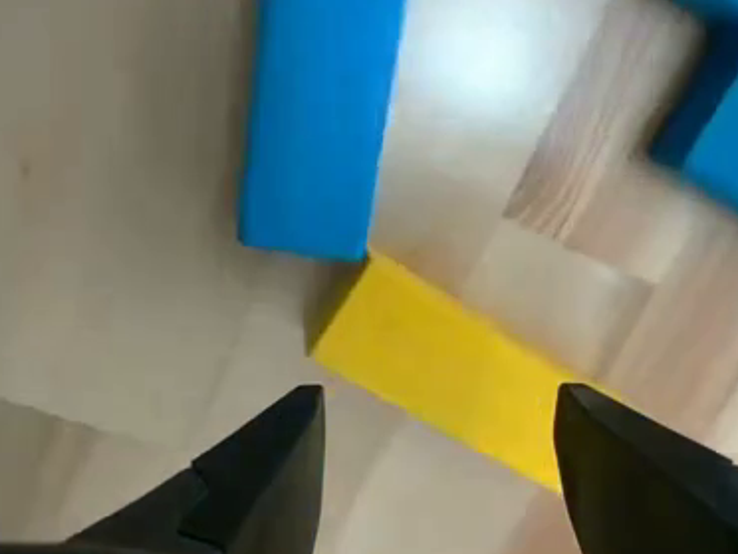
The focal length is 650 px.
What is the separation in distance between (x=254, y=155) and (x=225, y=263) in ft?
0.096

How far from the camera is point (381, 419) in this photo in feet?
0.501

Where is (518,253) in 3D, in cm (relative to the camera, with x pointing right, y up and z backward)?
(3.3, 0.5, -14.4)

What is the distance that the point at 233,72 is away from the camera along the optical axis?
0.414 feet

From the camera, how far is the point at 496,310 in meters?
0.148

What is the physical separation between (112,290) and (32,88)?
0.136ft

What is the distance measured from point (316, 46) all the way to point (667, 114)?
3.05 inches

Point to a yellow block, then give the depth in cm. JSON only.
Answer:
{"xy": [435, 368], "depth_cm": 13.5}

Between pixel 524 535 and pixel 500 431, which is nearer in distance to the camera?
pixel 500 431

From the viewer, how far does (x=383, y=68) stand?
0.116 meters

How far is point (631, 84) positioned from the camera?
0.446 ft

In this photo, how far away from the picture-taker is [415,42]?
0.129 m

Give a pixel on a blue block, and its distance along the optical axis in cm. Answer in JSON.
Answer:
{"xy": [322, 92], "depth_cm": 11.5}

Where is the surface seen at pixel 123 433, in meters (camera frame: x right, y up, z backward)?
(-0.056, -0.036, -0.146)

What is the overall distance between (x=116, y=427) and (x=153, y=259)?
0.135ft

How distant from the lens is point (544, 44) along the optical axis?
0.432ft

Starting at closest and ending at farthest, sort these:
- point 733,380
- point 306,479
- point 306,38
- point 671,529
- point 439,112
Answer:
point 671,529 → point 306,479 → point 306,38 → point 439,112 → point 733,380

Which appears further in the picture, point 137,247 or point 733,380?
point 733,380

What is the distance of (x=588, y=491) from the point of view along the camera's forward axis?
0.294 ft
